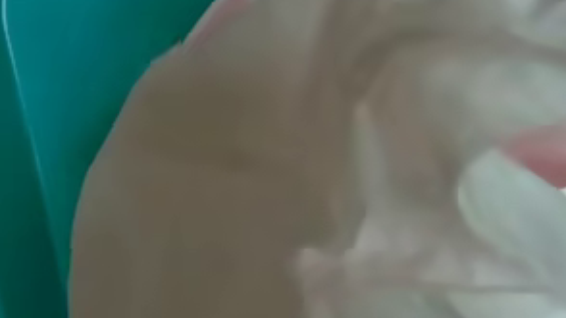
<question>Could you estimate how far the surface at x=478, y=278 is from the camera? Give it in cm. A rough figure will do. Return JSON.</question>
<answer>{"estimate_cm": 10}</answer>
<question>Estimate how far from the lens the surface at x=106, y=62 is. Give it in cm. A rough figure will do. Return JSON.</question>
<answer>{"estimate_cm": 16}</answer>
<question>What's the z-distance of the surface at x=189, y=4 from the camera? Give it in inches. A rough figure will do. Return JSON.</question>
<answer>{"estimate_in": 6}</answer>
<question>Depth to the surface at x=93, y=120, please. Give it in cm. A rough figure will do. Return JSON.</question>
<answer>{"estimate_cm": 16}</answer>
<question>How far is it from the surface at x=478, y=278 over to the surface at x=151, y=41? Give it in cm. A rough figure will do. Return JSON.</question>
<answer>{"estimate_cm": 10}</answer>
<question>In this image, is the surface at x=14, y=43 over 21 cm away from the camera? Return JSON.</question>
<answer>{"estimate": false}</answer>
